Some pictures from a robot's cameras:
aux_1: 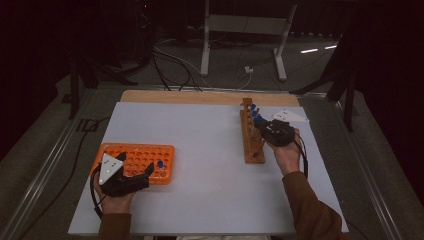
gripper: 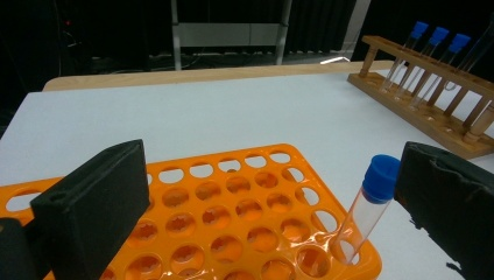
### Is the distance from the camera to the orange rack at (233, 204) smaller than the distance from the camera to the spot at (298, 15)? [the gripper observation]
Yes

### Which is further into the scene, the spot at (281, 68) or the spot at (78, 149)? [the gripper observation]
The spot at (281, 68)

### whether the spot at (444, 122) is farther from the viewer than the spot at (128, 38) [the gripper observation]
No

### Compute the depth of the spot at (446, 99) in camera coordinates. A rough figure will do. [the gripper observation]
Approx. 18 in

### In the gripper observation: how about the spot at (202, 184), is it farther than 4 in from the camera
Yes

